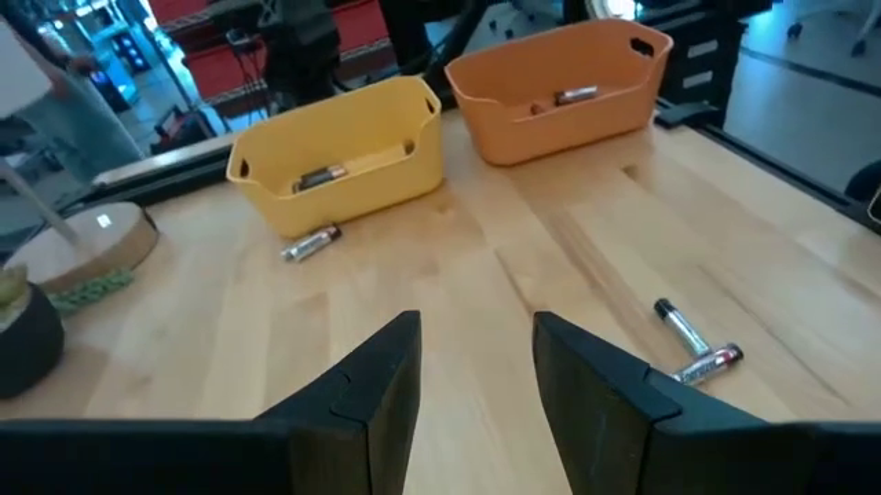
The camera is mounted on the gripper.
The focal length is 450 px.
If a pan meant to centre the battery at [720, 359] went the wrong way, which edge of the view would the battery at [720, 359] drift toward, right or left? right
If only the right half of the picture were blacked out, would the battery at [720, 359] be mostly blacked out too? yes
